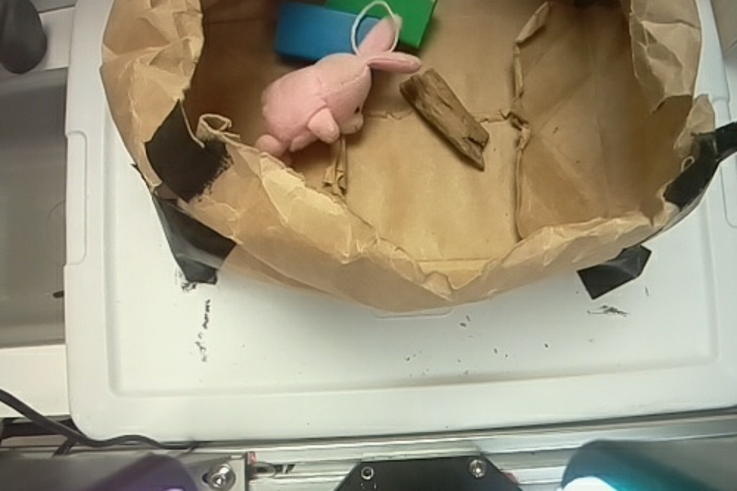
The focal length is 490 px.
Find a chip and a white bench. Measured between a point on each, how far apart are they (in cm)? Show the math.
Chip: pixel (445, 118), depth ≈ 27.7 cm
White bench: pixel (401, 359), depth ≈ 28.3 cm
Offset in the image plane ≈ 14.0 cm
Depth offset = 28.3 - 27.7 = 0.6 cm
Total distance = √(offset in the image plane² + depth offset²) = √(14.0² + 0.6²) = 14.0 cm
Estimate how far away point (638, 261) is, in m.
0.276
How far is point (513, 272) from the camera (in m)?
0.163
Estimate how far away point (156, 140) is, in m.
0.169
